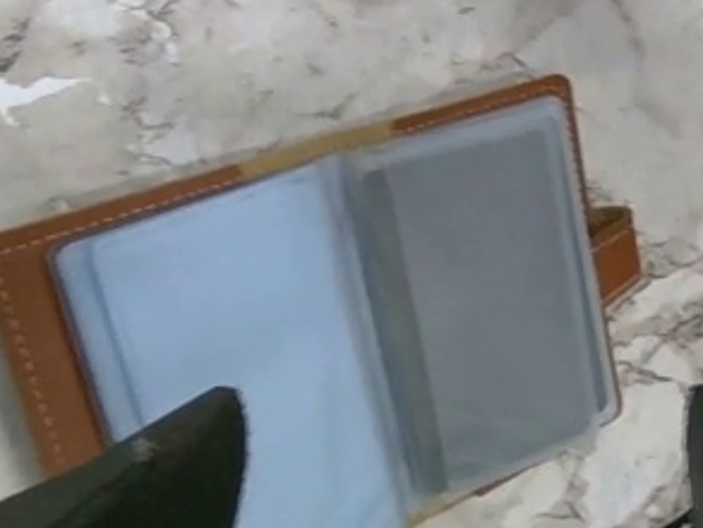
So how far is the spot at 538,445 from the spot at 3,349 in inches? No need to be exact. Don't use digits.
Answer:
five inches
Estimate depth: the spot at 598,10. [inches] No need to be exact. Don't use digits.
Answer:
twelve inches
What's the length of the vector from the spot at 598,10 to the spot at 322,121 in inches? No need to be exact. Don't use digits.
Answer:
four inches
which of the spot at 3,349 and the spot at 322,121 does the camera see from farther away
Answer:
the spot at 322,121
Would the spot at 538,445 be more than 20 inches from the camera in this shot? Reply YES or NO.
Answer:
NO
